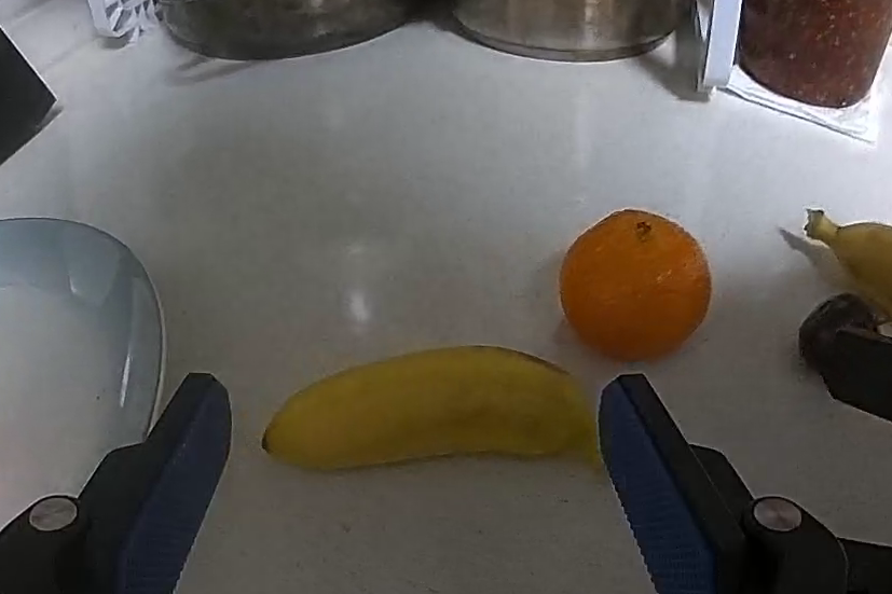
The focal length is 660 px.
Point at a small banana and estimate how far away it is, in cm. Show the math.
Position in the image: (454, 397)
Opposite edges: (427, 350), (430, 456)
Span in the image = sqrt((430 - 427)^2 + (456 - 350)^2) = 106 px
True span ≈ 2.9 cm
Depth = focal length * true span / span in the image = 660 * 2.9 / 106 = 18.1 cm
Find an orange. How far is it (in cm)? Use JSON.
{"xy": [634, 280], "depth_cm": 18.3}
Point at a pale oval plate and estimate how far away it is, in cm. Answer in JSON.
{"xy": [58, 383], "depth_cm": 19.6}
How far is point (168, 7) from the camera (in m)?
0.397
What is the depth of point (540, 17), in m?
0.352
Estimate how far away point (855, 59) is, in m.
0.289
